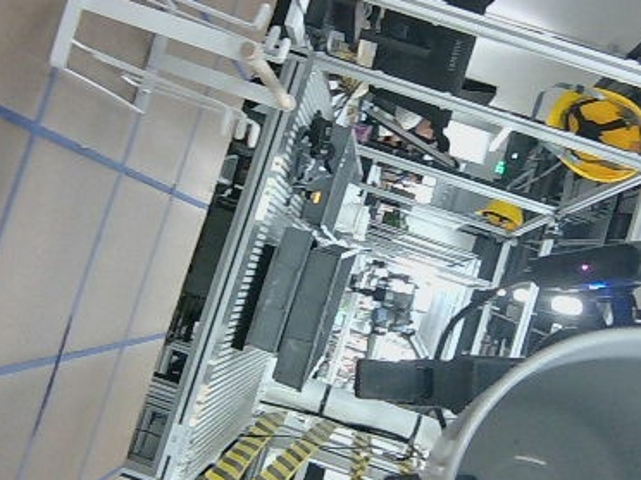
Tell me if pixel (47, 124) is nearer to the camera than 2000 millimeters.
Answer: Yes
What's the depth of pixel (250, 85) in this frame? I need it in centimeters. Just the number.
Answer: 90
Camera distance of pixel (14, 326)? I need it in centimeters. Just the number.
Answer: 83
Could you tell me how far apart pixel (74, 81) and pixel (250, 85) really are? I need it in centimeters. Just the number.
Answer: 20
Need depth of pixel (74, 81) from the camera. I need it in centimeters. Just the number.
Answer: 78
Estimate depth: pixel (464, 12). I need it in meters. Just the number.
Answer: 1.38
